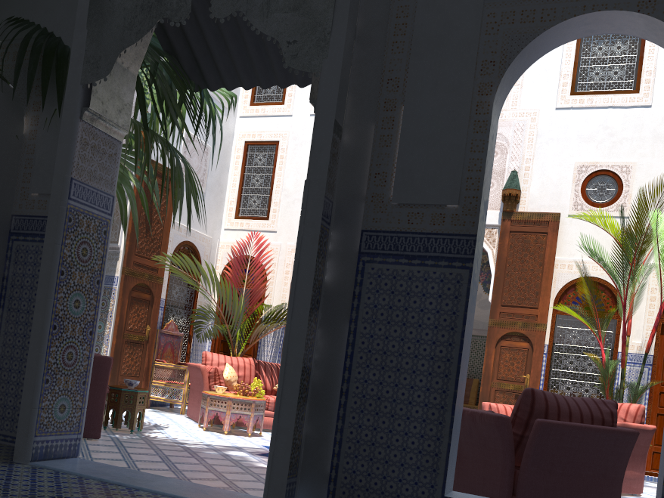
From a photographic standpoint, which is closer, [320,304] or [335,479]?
[335,479]

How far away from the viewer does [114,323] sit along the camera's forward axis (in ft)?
21.3

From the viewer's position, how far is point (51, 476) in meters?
2.45

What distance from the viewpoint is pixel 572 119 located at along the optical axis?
7.10 meters

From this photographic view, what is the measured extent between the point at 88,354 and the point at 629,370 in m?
5.27

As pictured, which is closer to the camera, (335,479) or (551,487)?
(335,479)

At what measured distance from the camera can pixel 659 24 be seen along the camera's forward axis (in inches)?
89.6

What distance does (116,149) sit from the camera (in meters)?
3.11

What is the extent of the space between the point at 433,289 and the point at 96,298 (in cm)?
153

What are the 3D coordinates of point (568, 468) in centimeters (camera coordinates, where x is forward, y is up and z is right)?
(282, -96, 105)

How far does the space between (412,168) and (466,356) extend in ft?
2.47

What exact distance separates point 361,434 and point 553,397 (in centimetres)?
100

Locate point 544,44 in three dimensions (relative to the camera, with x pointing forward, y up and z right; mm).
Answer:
(2459, 699, 741)

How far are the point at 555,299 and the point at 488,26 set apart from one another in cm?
464

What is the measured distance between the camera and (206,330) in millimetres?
7727

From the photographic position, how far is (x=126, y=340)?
655 centimetres

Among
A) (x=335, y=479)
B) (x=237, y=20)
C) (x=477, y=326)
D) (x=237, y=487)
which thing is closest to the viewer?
(x=335, y=479)

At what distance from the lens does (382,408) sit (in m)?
2.43

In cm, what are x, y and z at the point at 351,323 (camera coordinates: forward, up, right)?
(255, -29, 7)

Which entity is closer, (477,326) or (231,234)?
(231,234)

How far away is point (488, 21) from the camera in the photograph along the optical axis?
262cm

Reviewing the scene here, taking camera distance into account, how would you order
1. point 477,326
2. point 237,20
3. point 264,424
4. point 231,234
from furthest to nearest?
point 477,326
point 231,234
point 264,424
point 237,20

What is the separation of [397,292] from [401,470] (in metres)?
0.66
